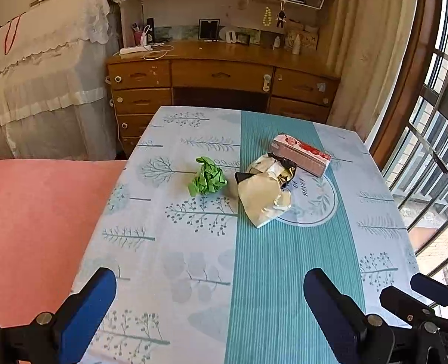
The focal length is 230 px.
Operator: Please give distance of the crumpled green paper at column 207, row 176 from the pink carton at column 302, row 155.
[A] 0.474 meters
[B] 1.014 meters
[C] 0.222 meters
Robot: C
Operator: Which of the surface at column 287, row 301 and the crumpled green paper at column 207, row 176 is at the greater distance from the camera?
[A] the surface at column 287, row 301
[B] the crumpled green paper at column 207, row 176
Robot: B
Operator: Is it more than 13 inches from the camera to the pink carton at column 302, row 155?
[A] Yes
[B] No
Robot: A
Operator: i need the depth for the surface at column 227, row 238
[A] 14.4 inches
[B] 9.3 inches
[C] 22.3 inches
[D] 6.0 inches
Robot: A
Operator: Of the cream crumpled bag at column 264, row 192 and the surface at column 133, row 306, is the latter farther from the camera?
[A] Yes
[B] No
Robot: B
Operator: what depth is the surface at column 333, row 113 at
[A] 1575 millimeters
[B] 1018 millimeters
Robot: B
